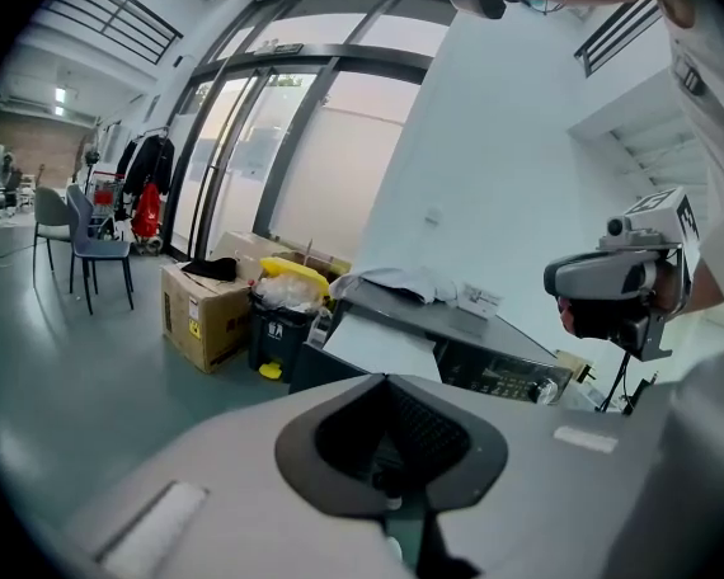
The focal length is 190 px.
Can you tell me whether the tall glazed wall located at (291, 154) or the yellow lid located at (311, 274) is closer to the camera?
It looks like the yellow lid is nearer.
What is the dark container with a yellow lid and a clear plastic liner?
A trash bin
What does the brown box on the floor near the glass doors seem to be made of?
It seems to be made of cardboard.
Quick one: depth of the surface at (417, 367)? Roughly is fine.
Roughly 11in.
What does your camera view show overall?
It shows a bright, high-ceilinged indoor space with a green floor, large glass doors, boxes, a bin, chairs and a machine with a control panel, seen past my gripper.
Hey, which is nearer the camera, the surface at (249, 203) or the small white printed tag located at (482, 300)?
That's the small white printed tag located at (482, 300).
